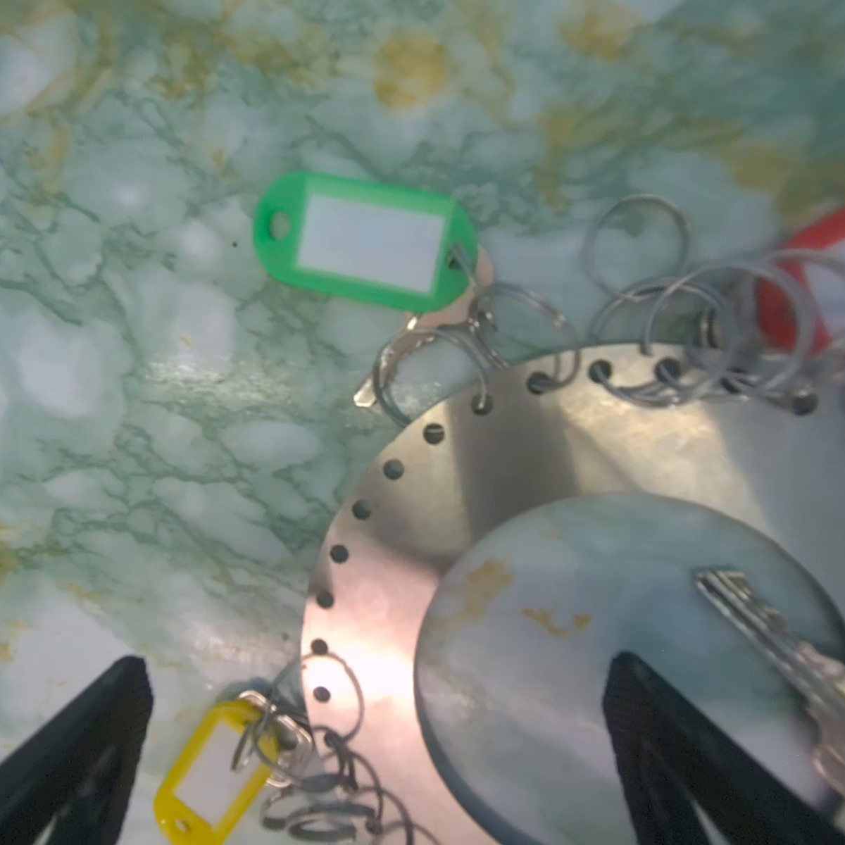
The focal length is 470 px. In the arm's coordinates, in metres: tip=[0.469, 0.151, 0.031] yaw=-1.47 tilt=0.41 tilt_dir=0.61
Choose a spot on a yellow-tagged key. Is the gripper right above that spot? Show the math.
Yellow-tagged key: at (203, 799)
Spot straight below the gripper: (384, 634)
Error right in the image ≈ -0.050 m
Error up in the image ≈ -0.051 m
Image right, in the arm's axes = (cos(yaw), sin(yaw)) = (cos(-1.47), sin(-1.47)) = (0.101, -0.995)
Image up, in the arm's axes = (-sin(yaw), cos(yaw)) = (0.995, 0.101)
Move = error right × image right + error up × image up = -0.050 × (0.101, -0.995) + (-0.051) × (0.995, 0.101) = (-0.056, 0.045) m
New position = tip + move = (0.469, 0.151) + (-0.056, 0.045) = (0.413, 0.196) m
Distance to move = √((-0.056)² + 0.045²) = 0.072 m
Lined up (within 0.02 m)? 0.072 ≥ 0.02, so no
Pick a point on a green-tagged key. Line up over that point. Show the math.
Green-tagged key: at (348, 239)
Spot straight below the gripper: (384, 634)
Error right in the image ≈ -0.007 m
Error up in the image ≈ 0.083 m
Image right, in the arm's axes = (cos(yaw), sin(yaw)) = (cos(-1.47), sin(-1.47)) = (0.101, -0.995)
Image up, in the arm's axes = (-sin(yaw), cos(yaw)) = (0.995, 0.101)
Move = error right × image right + error up × image up = -0.007 × (0.101, -0.995) + 0.083 × (0.995, 0.101) = (0.082, 0.015) m
New position = tip + move = (0.469, 0.151) + (0.082, 0.015) = (0.551, 0.166) m
Distance to move = √(0.082² + 0.015²) = 0.083 m
Lined up before the move (within 0.02 m)? 0.083 ≥ 0.02, so no
